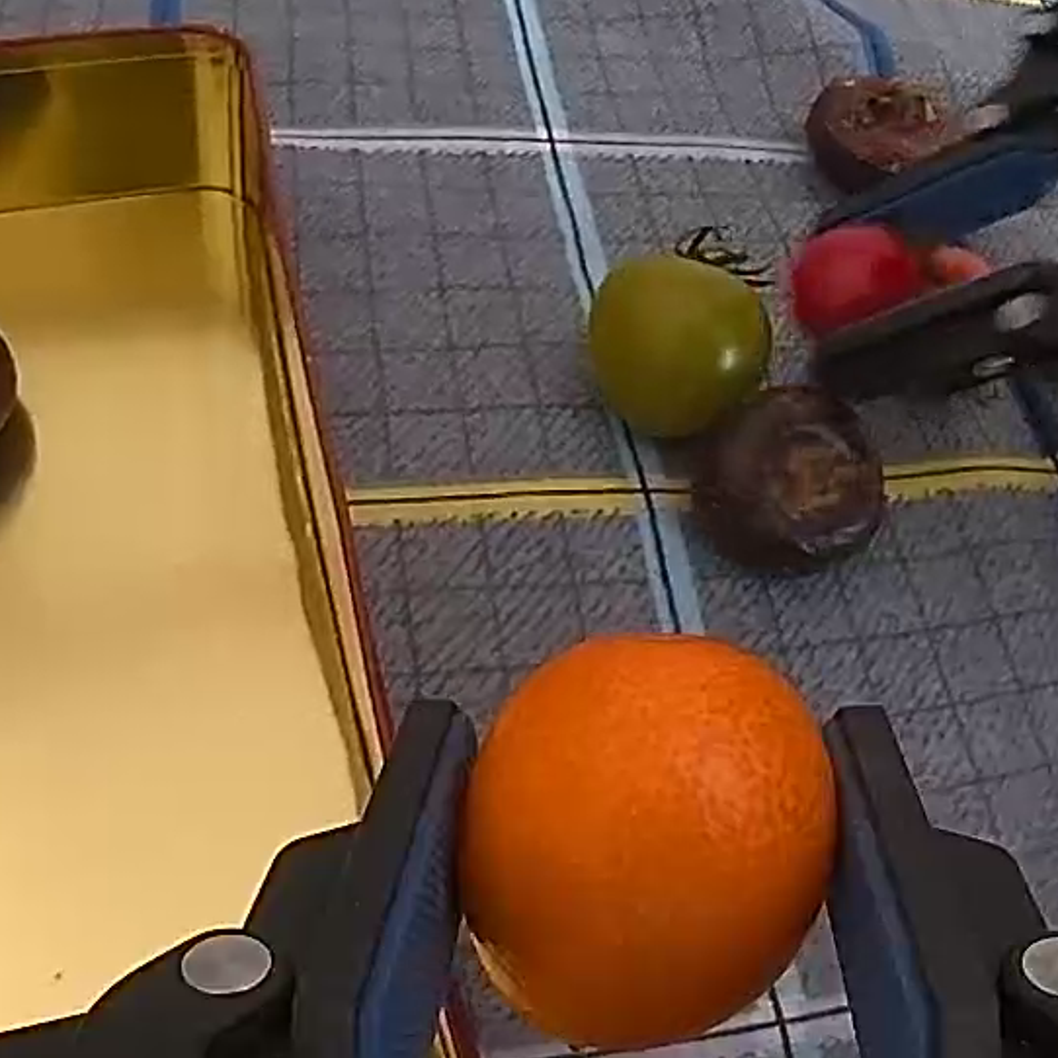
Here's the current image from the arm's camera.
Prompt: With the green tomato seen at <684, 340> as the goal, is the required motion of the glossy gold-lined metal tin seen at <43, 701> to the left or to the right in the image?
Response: right

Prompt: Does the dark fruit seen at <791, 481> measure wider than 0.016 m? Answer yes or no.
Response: Yes.

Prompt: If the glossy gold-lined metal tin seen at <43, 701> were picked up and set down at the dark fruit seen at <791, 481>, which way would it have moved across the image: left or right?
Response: right

